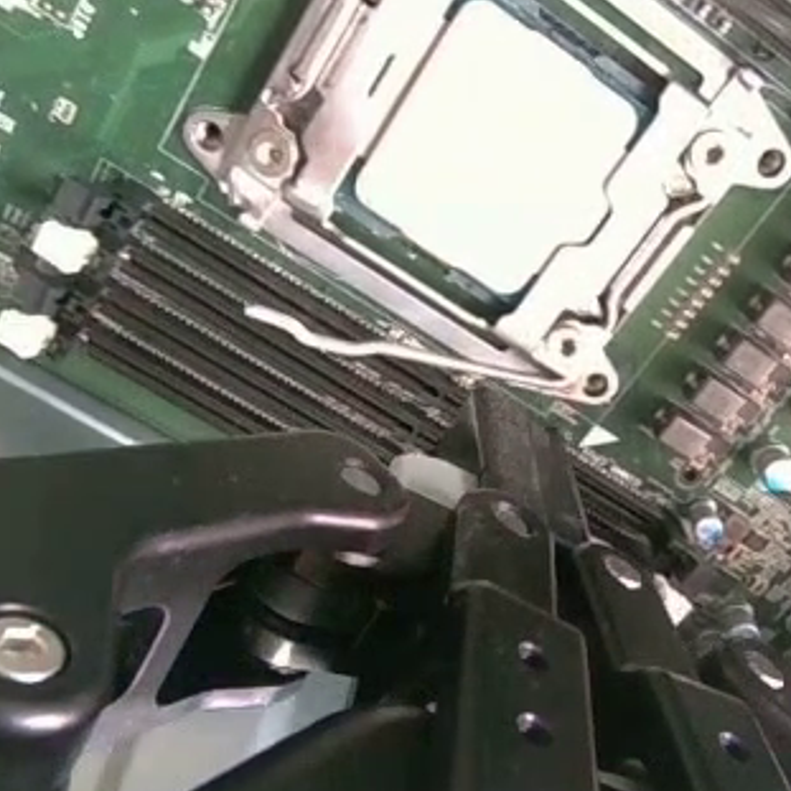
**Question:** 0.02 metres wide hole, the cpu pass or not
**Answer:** nope

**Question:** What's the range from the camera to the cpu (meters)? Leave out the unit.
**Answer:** 0.190

